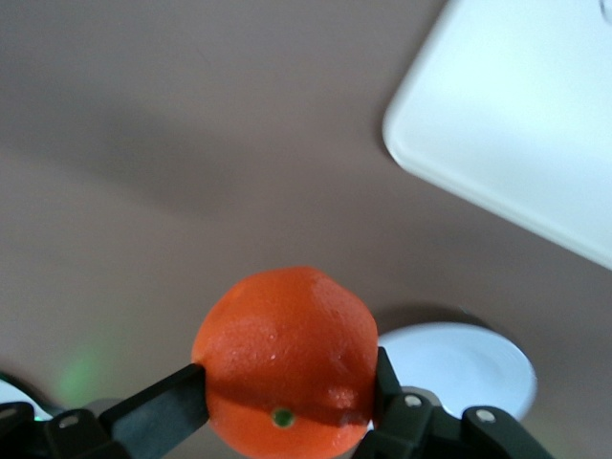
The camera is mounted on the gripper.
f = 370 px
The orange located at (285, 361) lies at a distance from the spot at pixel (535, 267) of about 0.340 m.
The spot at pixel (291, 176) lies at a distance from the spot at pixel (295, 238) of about 0.064 m.
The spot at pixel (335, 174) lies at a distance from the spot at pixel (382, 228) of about 0.070 m.
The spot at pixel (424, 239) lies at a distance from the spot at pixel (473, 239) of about 0.048 m.
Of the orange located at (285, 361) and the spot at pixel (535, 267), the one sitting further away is the spot at pixel (535, 267).
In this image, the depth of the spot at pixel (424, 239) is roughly 0.358 m.
